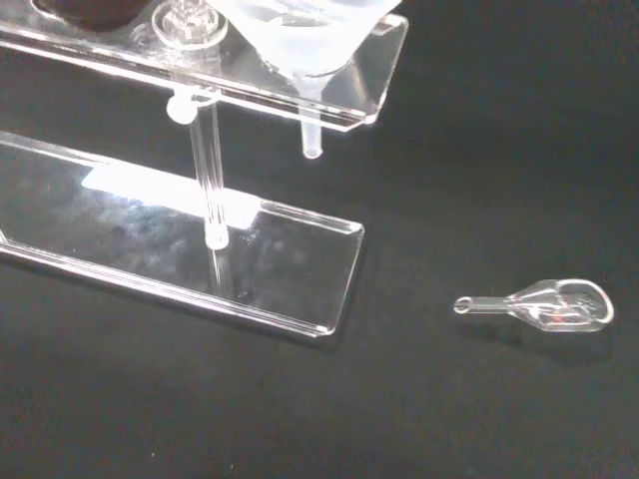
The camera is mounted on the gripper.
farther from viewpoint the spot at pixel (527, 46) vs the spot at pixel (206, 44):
The spot at pixel (527, 46).
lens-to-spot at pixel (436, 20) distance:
62.1 cm.
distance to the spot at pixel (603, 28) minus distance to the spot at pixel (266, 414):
26.0 cm.
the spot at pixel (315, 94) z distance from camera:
27.0 cm.
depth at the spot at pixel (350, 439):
37.1 cm.
